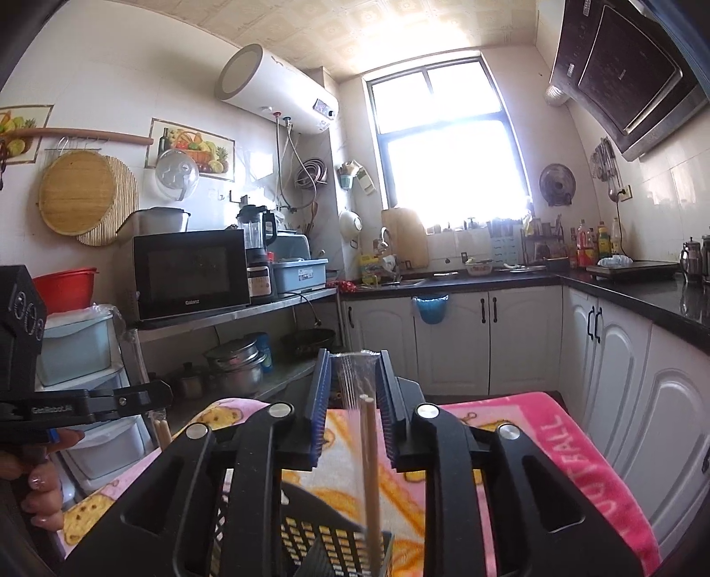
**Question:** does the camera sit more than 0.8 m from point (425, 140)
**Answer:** yep

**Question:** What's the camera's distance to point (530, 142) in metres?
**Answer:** 1.44

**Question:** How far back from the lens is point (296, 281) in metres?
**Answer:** 1.38

